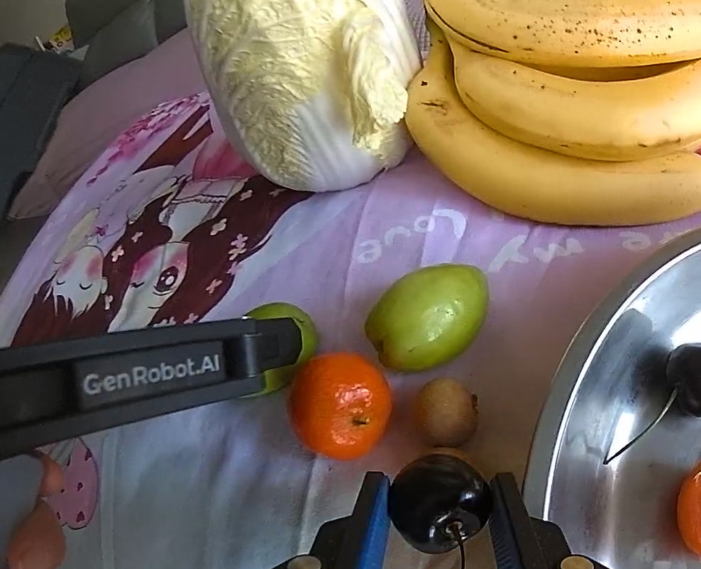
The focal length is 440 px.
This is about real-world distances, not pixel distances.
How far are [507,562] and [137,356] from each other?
9.0cm

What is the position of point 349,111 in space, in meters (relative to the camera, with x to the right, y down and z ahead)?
(-0.003, -0.080, 0.190)

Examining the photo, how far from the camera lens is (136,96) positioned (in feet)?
2.505

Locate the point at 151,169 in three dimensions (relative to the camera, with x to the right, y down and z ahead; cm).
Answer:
(-19.7, -11.9, 38.8)

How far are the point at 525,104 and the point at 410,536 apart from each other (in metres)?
0.168

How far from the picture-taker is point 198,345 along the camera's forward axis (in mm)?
95

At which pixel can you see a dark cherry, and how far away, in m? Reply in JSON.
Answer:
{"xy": [439, 502], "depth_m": 0.096}

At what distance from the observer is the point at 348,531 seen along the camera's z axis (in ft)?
0.270

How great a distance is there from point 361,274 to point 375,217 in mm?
36

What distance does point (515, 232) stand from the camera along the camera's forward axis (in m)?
0.195

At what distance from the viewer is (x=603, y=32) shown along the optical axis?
0.456ft

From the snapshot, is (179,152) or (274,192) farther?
(179,152)

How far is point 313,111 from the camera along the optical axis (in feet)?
0.618

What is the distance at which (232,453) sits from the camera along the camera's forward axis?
181 millimetres

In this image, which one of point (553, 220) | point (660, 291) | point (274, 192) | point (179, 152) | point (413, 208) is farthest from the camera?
point (179, 152)

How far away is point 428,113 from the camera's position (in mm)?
199

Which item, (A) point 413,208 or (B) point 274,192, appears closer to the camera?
(A) point 413,208

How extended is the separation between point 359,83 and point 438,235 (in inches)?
3.29
